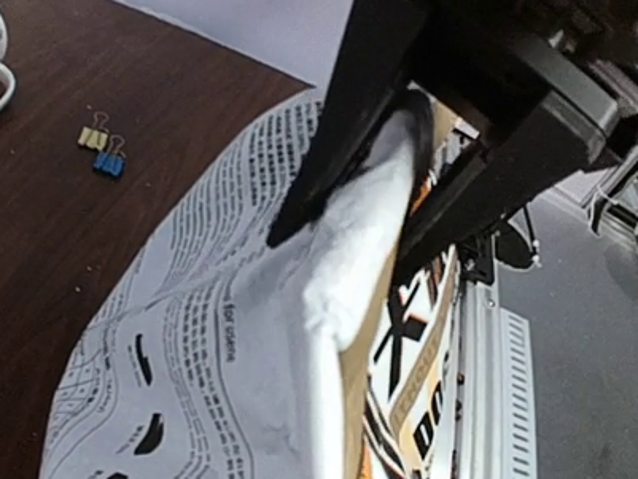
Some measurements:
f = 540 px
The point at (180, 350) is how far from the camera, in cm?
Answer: 16.3 cm
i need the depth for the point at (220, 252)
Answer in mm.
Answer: 193 mm
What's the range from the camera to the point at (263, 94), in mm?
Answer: 650 mm
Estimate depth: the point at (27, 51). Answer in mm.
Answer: 530 mm
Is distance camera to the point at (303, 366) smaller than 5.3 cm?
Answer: no
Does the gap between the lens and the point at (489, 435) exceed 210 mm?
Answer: yes
